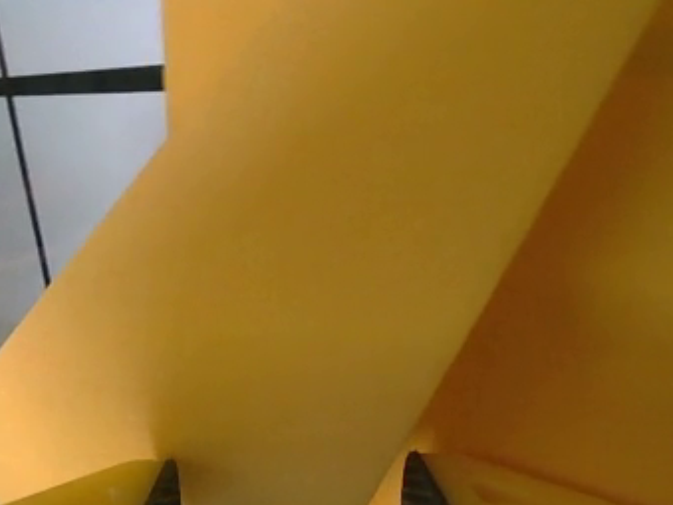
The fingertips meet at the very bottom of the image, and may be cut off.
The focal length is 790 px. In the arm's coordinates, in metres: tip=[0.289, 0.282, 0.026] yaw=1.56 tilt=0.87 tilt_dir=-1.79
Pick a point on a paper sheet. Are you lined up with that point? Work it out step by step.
Paper sheet: pixel (261, 319)
Spot straight below the gripper: (292, 497)
Offset right in the image ≈ 0.002 m
Offset up in the image ≈ 0.026 m
Image right, in the arm's axes = (cos(yaw), sin(yaw)) = (cos(1.56), sin(1.56)) = (0.011, 1.000)
Image up, in the arm's axes = (-sin(yaw), cos(yaw)) = (-1.000, 0.011)
Move = offset right × image right + offset up × image up = 0.002 × (0.011, 1.000) + 0.026 × (-1.000, 0.011) = (-0.026, 0.002) m
Goal = tip + move = (0.289, 0.282) + (-0.026, 0.002) = (0.263, 0.284) m
Length of the move = √((-0.026)² + 0.002²) = 0.026 m
Lined up (within 0.02 m)? 0.026 ≥ 0.02, so no
